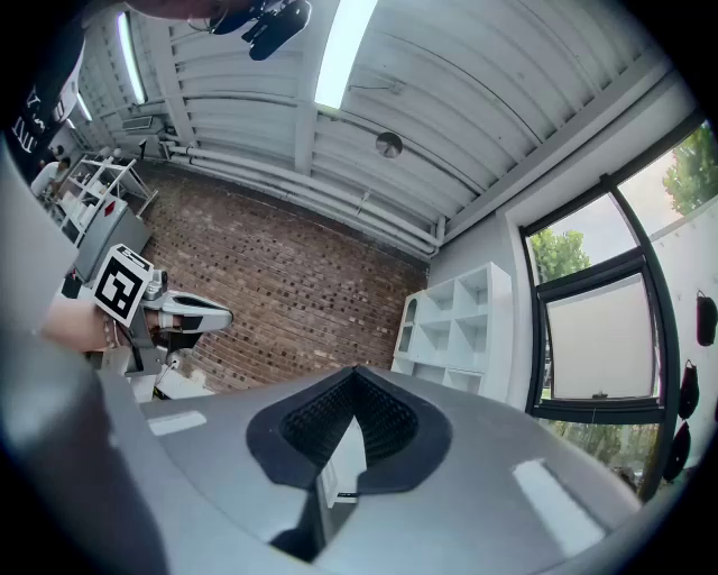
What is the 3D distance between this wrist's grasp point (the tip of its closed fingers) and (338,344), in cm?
156.4

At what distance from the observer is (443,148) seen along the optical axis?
45.37 inches

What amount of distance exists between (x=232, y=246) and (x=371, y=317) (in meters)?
1.652

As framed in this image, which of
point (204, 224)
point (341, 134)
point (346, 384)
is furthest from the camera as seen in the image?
point (204, 224)

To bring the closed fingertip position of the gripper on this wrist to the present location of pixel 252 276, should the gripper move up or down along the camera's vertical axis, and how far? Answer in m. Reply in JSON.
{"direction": "up", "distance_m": 0.127}

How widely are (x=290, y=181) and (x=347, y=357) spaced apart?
6.286 ft

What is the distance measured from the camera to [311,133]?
49.44 inches

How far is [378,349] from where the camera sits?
1.667m

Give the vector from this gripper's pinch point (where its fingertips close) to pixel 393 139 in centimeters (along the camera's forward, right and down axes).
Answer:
(81.7, 24.9, -102.8)

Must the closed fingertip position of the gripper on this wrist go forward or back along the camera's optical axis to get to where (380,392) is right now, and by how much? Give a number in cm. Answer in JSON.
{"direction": "back", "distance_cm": 2.7}

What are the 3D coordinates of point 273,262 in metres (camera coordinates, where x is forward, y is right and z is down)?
(1.601, -0.850, -0.224)

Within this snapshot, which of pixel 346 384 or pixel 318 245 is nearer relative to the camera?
pixel 346 384

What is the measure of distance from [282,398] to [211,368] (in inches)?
72.99

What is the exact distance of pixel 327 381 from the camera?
8.7cm

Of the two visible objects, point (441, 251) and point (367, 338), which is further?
point (441, 251)

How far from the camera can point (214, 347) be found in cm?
123.3

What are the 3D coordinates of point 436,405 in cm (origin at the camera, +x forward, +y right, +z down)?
(6.0, 3.4, 5.3)

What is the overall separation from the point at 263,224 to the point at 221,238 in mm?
485

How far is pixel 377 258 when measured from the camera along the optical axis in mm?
1959

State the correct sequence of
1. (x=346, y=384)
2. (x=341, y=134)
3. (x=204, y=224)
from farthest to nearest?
1. (x=204, y=224)
2. (x=341, y=134)
3. (x=346, y=384)

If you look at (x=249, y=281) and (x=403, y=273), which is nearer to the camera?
(x=249, y=281)

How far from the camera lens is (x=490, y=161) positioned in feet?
3.470

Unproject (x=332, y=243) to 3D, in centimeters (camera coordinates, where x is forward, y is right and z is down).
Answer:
(184.5, -27.5, -46.0)

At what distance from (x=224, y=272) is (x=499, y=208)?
2.736 meters

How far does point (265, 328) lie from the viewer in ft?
4.648

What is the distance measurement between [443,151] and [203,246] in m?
2.548

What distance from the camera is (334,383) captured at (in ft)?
0.279
